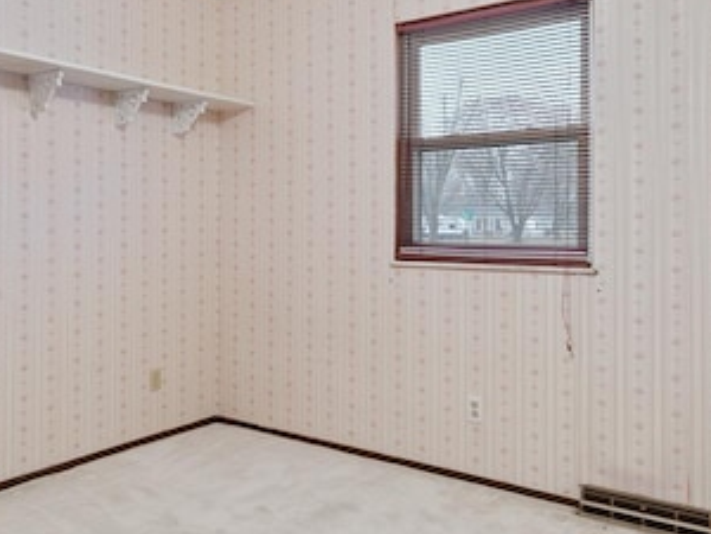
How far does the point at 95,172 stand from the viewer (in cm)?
347

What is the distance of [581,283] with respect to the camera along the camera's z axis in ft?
9.99

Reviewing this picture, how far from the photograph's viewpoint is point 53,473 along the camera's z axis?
3.33m

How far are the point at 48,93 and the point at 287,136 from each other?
1.30m

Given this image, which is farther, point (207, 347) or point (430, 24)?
point (207, 347)

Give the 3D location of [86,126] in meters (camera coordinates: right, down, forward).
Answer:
(-1.35, -0.70, 3.41)

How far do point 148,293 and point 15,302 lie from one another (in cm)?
76

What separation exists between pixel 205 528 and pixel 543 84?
7.67ft

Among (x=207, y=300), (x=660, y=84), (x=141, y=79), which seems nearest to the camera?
(x=660, y=84)

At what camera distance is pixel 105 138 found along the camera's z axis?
350 centimetres

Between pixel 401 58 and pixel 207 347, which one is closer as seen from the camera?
pixel 401 58

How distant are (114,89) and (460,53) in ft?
5.69

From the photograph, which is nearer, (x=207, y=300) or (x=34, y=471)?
(x=34, y=471)

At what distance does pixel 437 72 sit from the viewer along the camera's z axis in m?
3.43

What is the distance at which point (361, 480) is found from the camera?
3.35 metres

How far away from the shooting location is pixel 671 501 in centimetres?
288

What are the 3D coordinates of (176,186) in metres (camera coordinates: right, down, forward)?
(-1.02, -0.46, 3.92)

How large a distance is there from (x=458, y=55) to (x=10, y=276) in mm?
2333

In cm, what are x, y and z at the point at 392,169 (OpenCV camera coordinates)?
(18, -50, 354)

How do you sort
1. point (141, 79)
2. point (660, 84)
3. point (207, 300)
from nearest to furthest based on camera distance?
point (660, 84) < point (141, 79) < point (207, 300)

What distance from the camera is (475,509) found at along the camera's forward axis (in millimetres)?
3042

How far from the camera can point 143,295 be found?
3.77 metres

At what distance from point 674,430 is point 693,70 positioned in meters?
1.39
